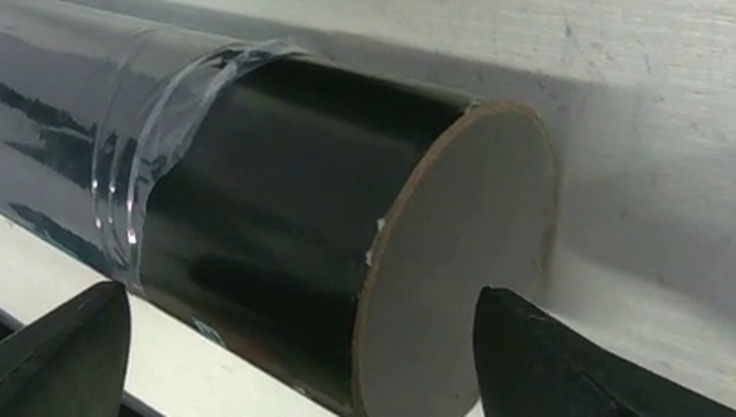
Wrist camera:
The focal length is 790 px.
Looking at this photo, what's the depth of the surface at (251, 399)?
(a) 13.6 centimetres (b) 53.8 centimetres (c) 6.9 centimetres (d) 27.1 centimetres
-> d
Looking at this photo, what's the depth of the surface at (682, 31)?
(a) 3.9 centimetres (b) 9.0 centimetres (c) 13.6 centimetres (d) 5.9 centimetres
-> c
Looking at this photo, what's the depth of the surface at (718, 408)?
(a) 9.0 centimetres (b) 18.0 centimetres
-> a
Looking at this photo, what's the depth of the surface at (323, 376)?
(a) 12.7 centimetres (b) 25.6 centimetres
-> a
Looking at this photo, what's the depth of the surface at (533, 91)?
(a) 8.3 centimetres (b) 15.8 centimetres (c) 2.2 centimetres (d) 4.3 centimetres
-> b
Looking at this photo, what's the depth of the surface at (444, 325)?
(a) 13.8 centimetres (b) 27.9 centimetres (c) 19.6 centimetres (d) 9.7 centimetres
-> a
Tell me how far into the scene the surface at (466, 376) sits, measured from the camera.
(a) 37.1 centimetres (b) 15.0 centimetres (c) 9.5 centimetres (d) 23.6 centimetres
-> b
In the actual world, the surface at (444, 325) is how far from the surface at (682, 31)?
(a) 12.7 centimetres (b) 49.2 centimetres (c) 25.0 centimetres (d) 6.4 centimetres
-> d
